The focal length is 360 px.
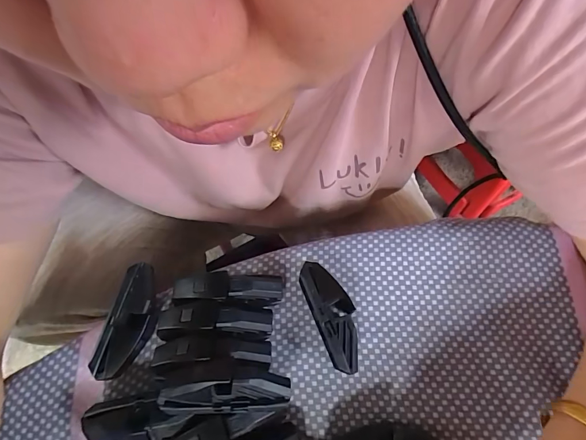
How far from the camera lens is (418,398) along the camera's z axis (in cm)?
21.9

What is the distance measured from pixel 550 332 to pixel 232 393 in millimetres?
204

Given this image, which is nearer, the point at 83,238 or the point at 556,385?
the point at 556,385

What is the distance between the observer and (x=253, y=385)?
8.03 inches

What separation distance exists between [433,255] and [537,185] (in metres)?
0.078

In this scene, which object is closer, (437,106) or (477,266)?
(437,106)

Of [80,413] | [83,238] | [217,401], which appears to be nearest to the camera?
[217,401]

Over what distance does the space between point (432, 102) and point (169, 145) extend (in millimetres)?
177

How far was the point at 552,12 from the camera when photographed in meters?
0.151

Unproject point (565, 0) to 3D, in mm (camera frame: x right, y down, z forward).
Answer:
(117, -94, 149)

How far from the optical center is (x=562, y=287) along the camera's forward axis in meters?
0.232

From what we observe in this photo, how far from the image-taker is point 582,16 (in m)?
0.150

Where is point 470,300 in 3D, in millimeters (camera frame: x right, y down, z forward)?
(120, 54, 236)

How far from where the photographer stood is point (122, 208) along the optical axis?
37.7 cm

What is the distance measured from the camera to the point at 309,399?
0.736 feet

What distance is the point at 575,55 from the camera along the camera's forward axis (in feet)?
0.515

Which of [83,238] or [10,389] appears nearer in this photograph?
[10,389]

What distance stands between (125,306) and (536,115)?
0.263 metres

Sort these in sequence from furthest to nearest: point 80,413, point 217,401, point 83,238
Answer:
1. point 83,238
2. point 80,413
3. point 217,401

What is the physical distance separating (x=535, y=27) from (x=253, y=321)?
8.32 inches

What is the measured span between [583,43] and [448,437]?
21.8cm

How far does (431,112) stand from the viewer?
214mm

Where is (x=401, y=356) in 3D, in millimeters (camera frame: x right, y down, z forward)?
(70, 88, 227)
